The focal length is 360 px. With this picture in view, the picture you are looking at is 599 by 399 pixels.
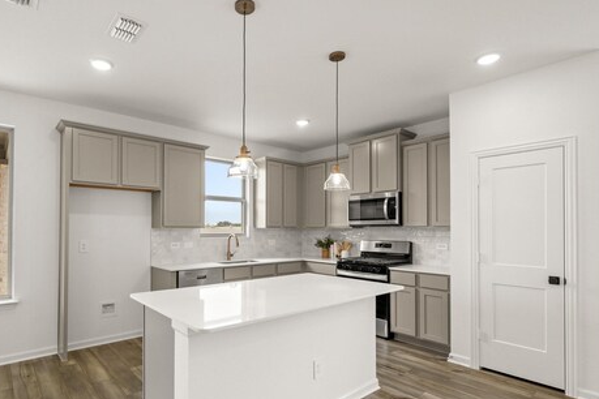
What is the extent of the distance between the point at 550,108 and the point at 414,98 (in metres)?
1.18

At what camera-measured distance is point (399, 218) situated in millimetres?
4686

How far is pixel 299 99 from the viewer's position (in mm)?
3969

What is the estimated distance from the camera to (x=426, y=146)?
454 cm

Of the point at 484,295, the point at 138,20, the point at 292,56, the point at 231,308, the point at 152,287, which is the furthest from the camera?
the point at 152,287

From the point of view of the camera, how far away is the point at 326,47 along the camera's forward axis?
2888mm

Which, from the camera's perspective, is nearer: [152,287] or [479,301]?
[479,301]

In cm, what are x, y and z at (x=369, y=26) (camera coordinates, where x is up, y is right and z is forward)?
(117, 46, 263)

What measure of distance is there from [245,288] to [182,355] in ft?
3.00

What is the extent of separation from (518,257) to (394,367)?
4.92ft

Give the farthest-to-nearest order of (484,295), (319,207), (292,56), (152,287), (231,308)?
(319,207), (152,287), (484,295), (292,56), (231,308)

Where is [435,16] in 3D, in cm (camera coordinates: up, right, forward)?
(118, 86, 256)

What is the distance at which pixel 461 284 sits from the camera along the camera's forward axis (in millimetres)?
3694

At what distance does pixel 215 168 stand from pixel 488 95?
3.43m

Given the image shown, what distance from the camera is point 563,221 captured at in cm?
321

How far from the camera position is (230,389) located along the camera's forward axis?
1923 mm

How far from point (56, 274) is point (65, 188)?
943mm

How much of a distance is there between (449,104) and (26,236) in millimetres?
4606

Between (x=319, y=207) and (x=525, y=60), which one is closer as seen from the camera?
(x=525, y=60)

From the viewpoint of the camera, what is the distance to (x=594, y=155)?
3.12m

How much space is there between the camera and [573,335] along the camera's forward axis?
10.1ft

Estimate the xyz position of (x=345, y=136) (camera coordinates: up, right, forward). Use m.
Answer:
(0.92, 0.64, 5.55)

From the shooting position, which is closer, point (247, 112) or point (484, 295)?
point (484, 295)
